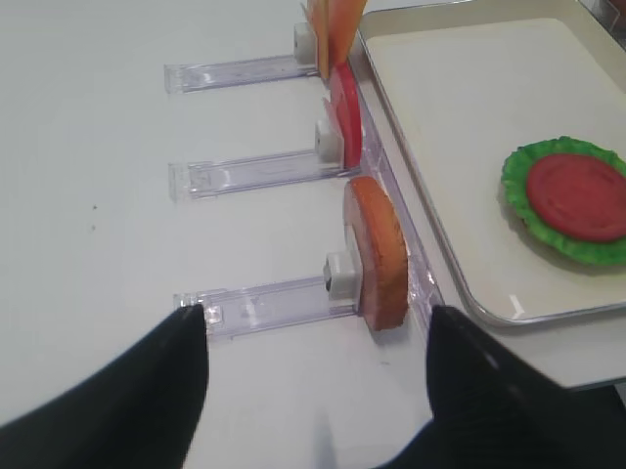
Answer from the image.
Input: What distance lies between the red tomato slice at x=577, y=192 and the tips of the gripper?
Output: 31.3 centimetres.
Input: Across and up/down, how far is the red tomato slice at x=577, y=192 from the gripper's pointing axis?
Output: Right 19.8 centimetres; down 4.8 centimetres.
